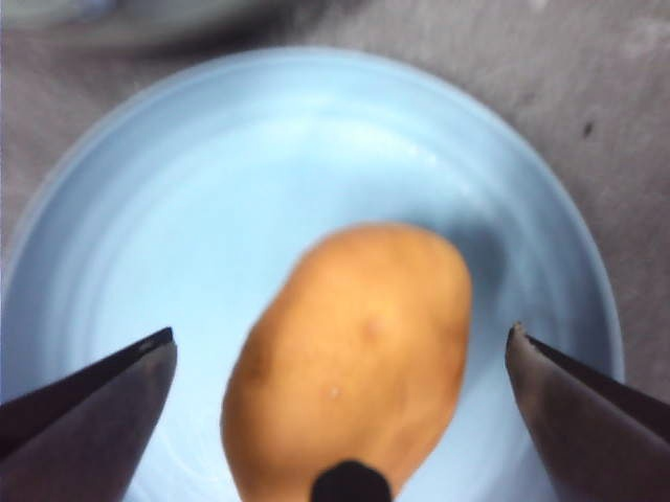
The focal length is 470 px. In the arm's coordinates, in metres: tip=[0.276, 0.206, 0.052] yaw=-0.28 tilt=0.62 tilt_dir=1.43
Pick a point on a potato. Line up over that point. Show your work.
Potato: pixel (356, 357)
Going straight down, the gripper lands at: (343, 340)
Error right in the image ≈ 0.006 m
Error up in the image ≈ -0.005 m
Image right, in the arm's axes = (cos(yaw), sin(yaw)) = (cos(-0.28), sin(-0.28)) = (0.961, -0.276)
Image up, in the arm's axes = (-sin(yaw), cos(yaw)) = (0.276, 0.961)
Move = error right × image right + error up × image up = 0.006 × (0.961, -0.276) + (-0.005) × (0.276, 0.961) = (0.004, -0.006) m
New position = tip + move = (0.276, 0.206) + (0.004, -0.006) = (0.280, 0.200) m
Distance to move = √(0.004² + (-0.006)²) = 0.007 m
Lined up before the move (within 0.02 m)? 0.007 < 0.02, so yes
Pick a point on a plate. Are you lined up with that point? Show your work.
Plate: pixel (210, 188)
Going straight down, the gripper lands at: (343, 340)
Error right in the image ≈ -0.053 m
Error up in the image ≈ 0.058 m
Image right, in the arm's axes = (cos(yaw), sin(yaw)) = (cos(-0.28), sin(-0.28)) = (0.961, -0.276)
Image up, in the arm's axes = (-sin(yaw), cos(yaw)) = (0.276, 0.961)
Move = error right × image right + error up × image up = -0.053 × (0.961, -0.276) + 0.058 × (0.276, 0.961) = (-0.035, 0.070) m
New position = tip + move = (0.276, 0.206) + (-0.035, 0.070) = (0.241, 0.276) m
Distance to move = √((-0.035)² + 0.070²) = 0.078 m
Lined up (within 0.02 m)? 0.078 ≥ 0.02, so no
